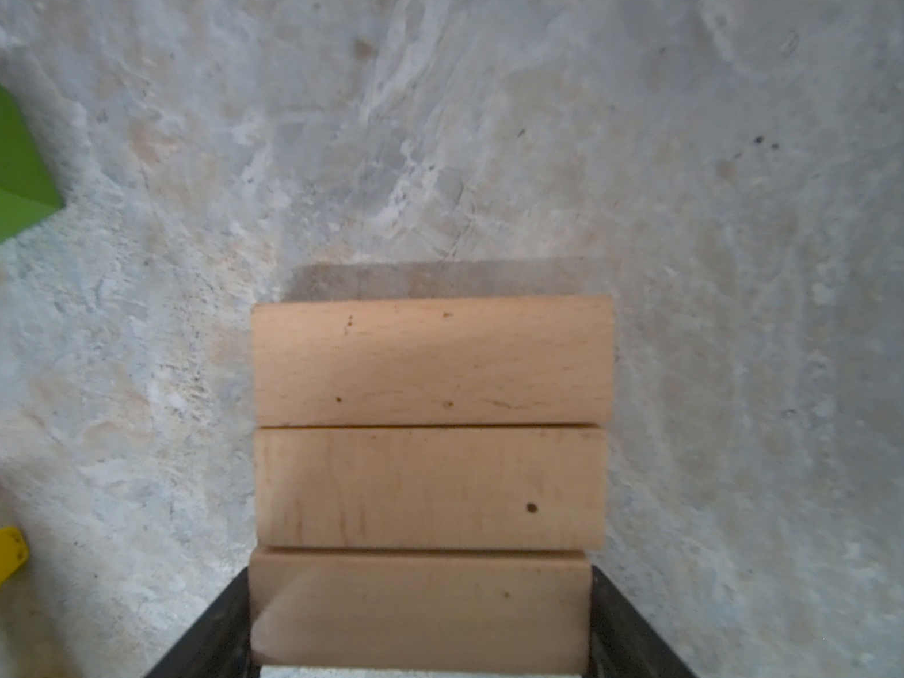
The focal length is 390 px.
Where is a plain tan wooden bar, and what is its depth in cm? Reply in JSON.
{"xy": [420, 606], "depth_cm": 8.1}
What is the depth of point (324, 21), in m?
0.090
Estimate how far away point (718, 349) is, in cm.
9.3
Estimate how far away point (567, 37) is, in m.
0.089
